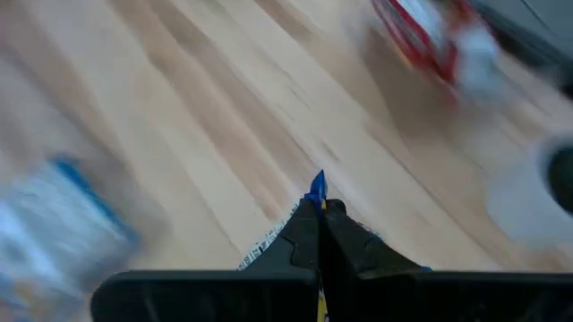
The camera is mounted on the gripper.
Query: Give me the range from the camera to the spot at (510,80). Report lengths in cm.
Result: 35
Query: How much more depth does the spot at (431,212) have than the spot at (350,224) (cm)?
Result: 21
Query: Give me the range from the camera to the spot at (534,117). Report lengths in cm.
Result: 33
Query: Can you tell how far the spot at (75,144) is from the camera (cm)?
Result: 33
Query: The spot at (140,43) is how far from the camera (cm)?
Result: 38
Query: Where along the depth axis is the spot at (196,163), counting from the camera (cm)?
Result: 32
